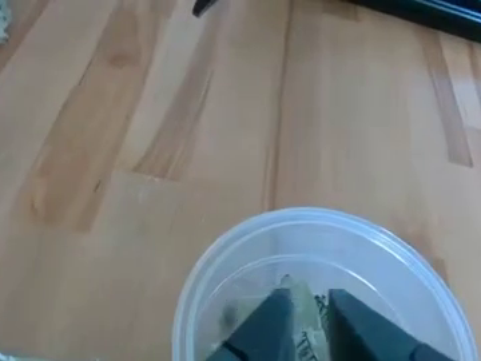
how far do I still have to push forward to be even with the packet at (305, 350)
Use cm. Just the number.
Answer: 2.9
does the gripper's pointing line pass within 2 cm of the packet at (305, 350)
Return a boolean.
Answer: false
